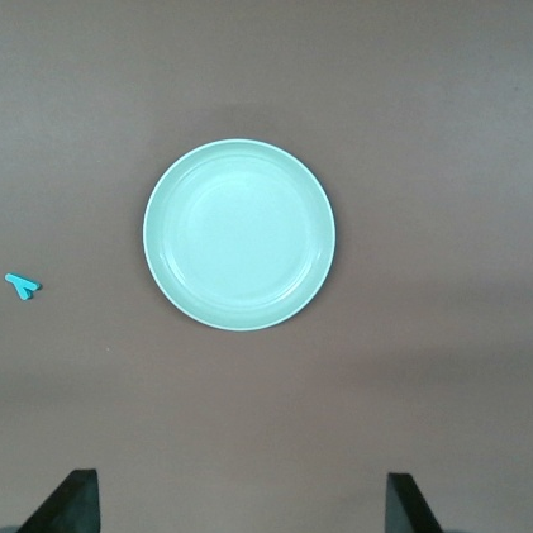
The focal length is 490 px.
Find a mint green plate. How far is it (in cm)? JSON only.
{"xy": [238, 220], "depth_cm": 52.4}
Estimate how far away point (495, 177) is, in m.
0.524
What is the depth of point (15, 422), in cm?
57.7
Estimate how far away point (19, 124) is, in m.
0.500
